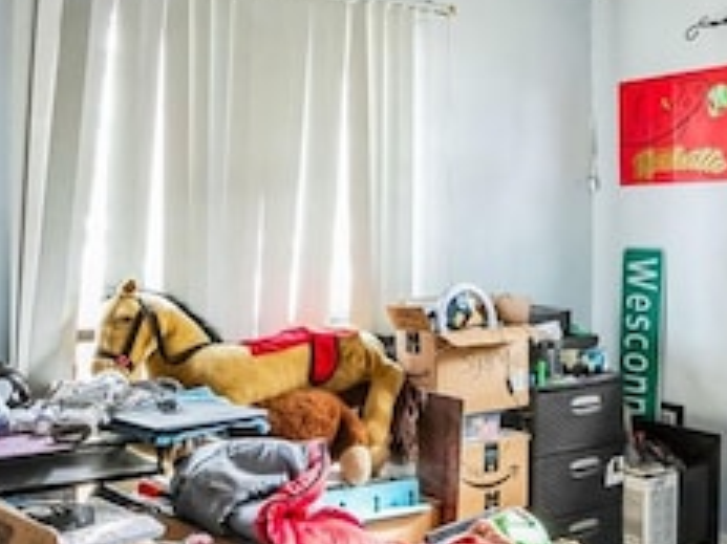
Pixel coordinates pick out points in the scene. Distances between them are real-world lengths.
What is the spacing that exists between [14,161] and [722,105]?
266cm

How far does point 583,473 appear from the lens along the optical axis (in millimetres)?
3534

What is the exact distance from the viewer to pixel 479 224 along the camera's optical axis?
12.7ft

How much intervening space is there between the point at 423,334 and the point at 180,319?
83 cm

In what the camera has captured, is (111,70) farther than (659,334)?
No

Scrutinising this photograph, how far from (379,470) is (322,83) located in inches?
53.3

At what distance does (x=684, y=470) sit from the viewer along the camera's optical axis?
3.68m

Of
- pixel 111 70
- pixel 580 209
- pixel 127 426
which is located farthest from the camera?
pixel 580 209

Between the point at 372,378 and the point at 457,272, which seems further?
the point at 457,272

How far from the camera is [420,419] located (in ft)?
10.8

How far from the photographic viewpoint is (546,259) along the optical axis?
4070mm

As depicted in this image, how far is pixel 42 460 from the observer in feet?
7.36

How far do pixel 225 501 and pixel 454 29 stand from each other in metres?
2.31

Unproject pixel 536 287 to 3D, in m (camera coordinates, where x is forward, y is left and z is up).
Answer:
(4.05, -0.74, -0.06)

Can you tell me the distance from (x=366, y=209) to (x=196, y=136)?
0.72 meters

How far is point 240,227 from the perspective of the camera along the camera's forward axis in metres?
3.14

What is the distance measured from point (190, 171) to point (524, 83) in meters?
1.64

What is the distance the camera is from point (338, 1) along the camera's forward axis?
3328 mm

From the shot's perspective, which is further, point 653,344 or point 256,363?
point 653,344

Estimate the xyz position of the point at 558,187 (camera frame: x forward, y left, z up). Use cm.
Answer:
(410, -85, 38)

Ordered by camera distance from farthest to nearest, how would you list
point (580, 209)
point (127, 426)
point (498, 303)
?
point (580, 209), point (498, 303), point (127, 426)

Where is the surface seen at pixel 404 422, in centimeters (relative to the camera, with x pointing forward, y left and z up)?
(322, -14, -51)

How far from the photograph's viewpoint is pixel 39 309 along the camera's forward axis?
9.10 ft
